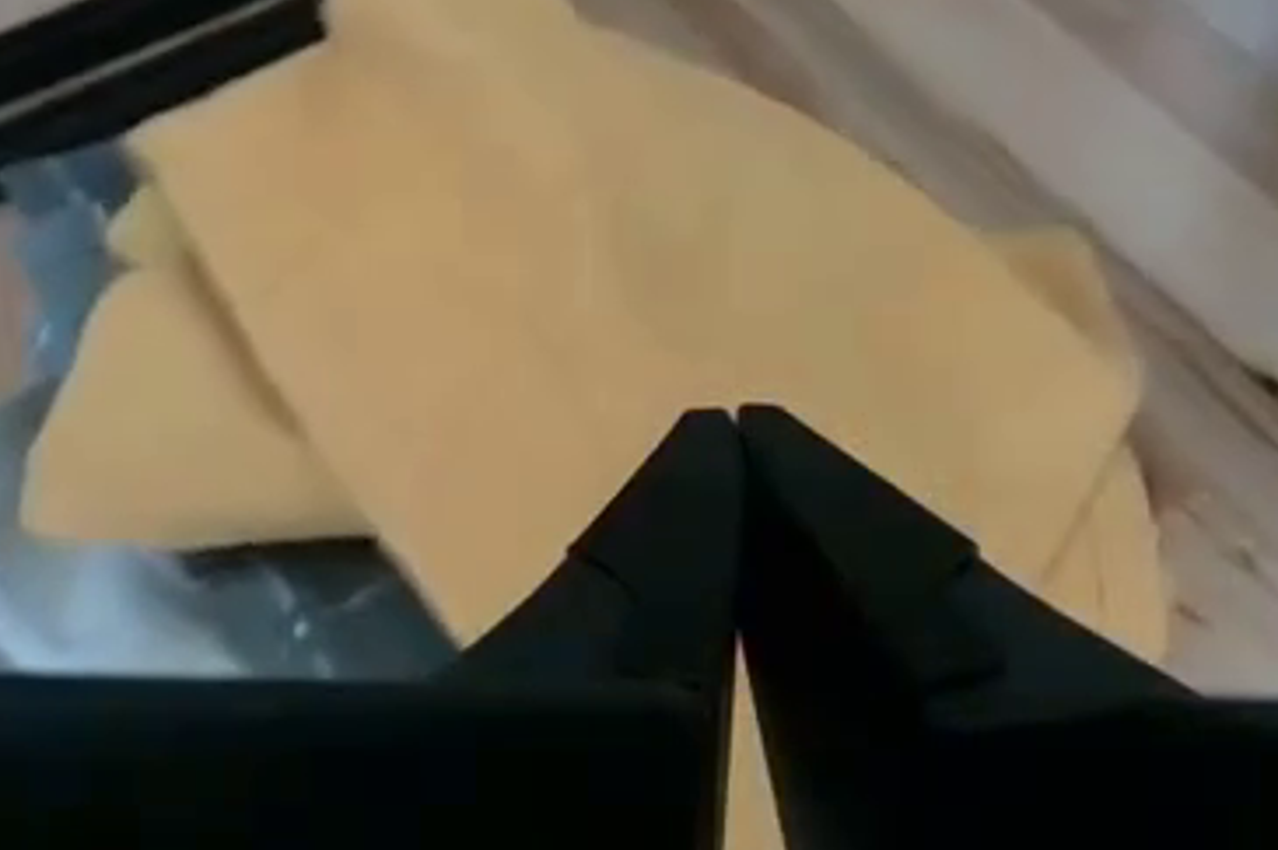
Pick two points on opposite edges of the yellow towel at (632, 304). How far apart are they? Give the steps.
True size ~ 23.9 cm
Endpoints: (142, 182), (1124, 427)
Apparent size = sqrt((1124 - 142)**2 + (427 - 182)**2) = 1012 px
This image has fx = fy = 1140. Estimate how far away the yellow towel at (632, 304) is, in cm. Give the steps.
Distance from the camera = focal length * true size / apparent size = 1140 * 23.9 / 1012 = 26.9 cm
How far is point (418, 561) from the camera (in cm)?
23.4
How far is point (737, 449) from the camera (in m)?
0.09
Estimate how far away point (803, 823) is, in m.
0.08
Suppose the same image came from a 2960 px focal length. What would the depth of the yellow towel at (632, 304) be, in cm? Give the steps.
Distance from the camera = focal length * true size / apparent size = 2960 * 23.9 / 1012 = 69.9 cm
